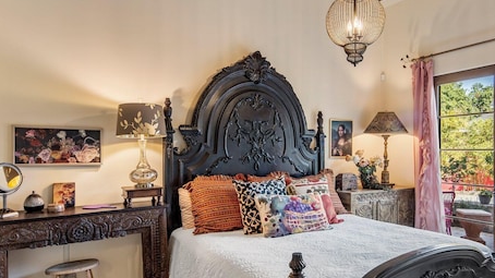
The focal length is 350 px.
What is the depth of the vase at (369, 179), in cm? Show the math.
Edge pixels: (360, 182), (380, 182)
True size: about 25.7 cm
Apparent size = 380 - 360 = 20 px
Distance from the camera = focal length * true size / apparent size = 350 * 25.7 / 20 = 449.8 cm
